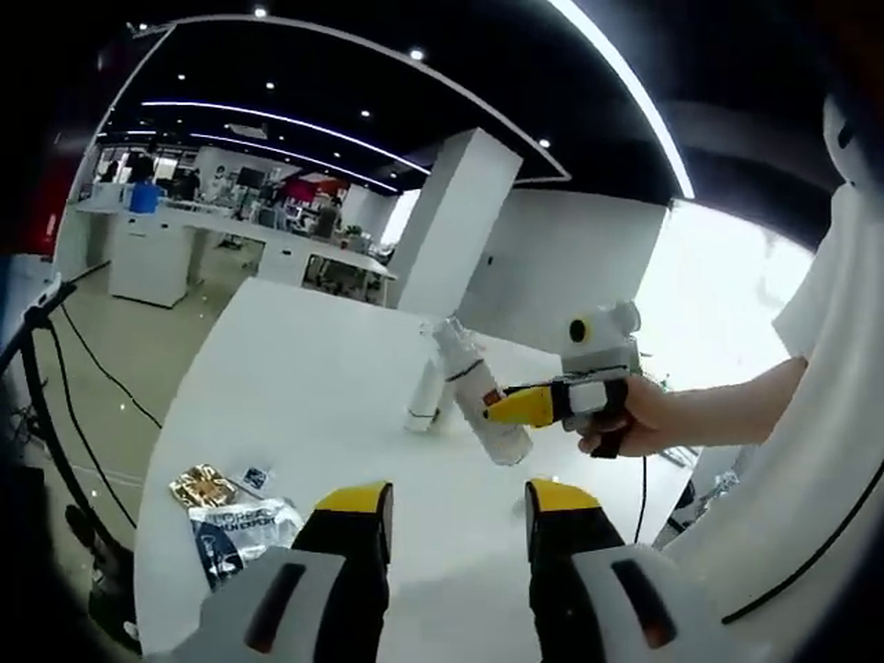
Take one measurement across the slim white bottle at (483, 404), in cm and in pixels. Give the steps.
Actual size ≈ 12.0 cm
Endpoints: (437, 325), (517, 462)
Size in pixels = √((517 - 437)² + (462 - 325)²) = 159 px
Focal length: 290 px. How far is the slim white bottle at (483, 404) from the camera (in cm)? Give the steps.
Distance = focal length × actual size / size in pixels = 290 × 12.0 / 159 = 21.9 cm
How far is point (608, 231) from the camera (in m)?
2.572
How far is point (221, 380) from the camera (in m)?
0.339
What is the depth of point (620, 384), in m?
0.219
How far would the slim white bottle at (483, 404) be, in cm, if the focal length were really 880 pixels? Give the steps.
Distance = focal length × actual size / size in pixels = 880 × 12.0 / 159 = 66.4 cm
